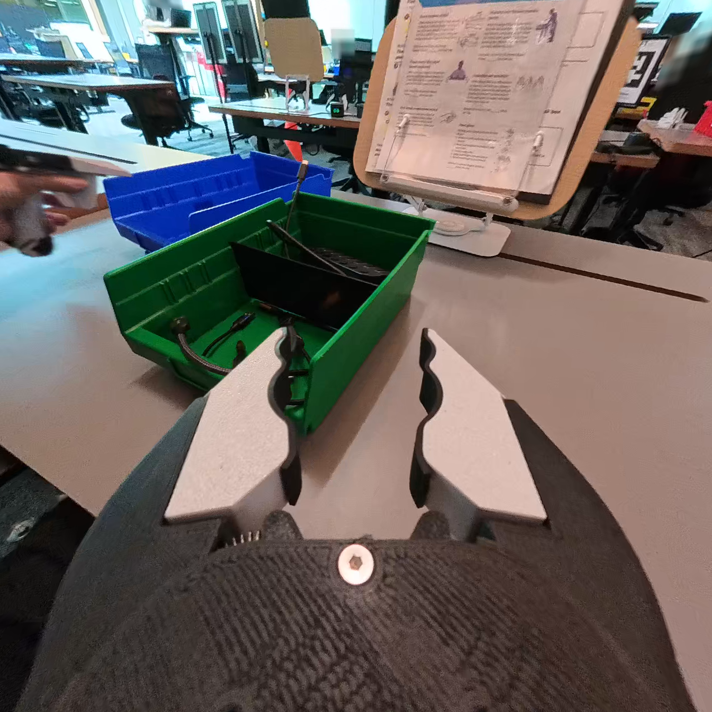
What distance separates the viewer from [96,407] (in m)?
0.279

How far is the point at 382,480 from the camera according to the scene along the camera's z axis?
24.0 cm

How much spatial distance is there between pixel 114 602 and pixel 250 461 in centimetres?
3.1

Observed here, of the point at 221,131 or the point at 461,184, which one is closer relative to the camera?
the point at 461,184

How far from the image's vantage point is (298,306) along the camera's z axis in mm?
366

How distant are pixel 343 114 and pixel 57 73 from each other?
3.477 m

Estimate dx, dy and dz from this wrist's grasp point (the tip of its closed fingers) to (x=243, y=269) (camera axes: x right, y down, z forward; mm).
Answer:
(-139, -92, 217)

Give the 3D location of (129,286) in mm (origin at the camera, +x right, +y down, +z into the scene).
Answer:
(-202, -62, 267)

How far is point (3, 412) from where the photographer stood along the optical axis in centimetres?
27.1

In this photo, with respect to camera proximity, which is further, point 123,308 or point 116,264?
point 116,264

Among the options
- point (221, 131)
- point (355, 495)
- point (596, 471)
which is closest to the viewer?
point (355, 495)

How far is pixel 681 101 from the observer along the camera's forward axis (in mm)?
1702

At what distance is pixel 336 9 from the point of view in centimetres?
469.2

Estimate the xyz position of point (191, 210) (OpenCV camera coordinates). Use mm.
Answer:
(-298, -264, 540)

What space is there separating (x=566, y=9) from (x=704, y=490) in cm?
55.5

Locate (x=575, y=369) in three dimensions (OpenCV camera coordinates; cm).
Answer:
(24.7, 1.5, 33.6)

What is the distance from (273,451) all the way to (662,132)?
2.143m

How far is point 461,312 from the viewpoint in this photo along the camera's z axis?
0.407m

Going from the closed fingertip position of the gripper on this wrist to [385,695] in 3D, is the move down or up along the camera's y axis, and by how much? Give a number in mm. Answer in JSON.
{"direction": "down", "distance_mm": 57}

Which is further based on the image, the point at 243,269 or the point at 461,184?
the point at 461,184

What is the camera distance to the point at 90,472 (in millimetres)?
236

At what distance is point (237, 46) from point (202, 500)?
326.2cm

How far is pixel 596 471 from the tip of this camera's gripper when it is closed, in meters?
0.251

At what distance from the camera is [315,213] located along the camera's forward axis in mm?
441

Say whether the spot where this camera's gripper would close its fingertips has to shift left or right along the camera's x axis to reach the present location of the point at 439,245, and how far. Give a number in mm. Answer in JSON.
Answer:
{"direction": "right", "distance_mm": 154}

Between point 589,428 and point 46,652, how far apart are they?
35.7 cm

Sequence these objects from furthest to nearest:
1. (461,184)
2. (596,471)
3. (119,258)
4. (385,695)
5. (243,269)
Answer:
(119,258) > (461,184) > (243,269) > (596,471) > (385,695)
